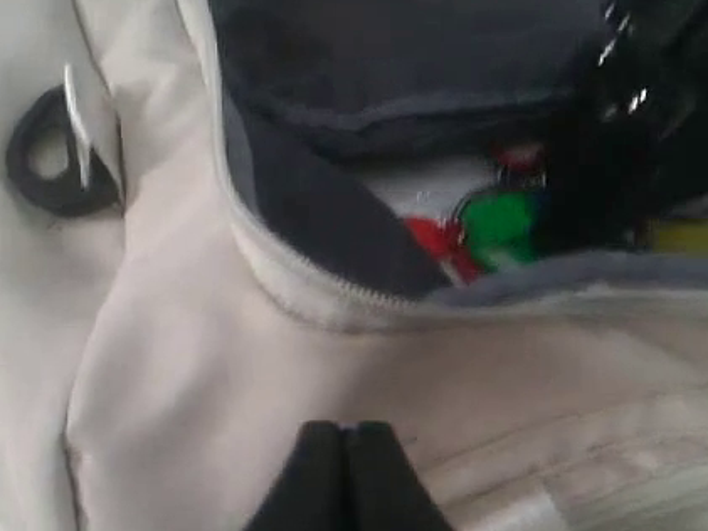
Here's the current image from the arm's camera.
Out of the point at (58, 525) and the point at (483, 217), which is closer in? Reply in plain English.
From the camera's viewpoint, the closer of the point at (58, 525) and the point at (483, 217) is the point at (58, 525).
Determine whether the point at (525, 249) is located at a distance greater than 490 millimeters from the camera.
No.
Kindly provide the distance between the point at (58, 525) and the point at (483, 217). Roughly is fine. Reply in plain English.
The estimated distance from the point at (483, 217) to the point at (58, 525) is 237 millimeters.
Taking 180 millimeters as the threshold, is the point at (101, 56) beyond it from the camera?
Yes.
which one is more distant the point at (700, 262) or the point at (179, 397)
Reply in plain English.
Measured from the camera, the farther of the point at (700, 262) and the point at (179, 397) is the point at (700, 262).
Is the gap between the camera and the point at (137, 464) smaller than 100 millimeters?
No.
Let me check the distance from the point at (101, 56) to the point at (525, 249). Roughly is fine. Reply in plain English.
Going straight from the point at (101, 56) to the point at (525, 249) covers 197 millimeters.
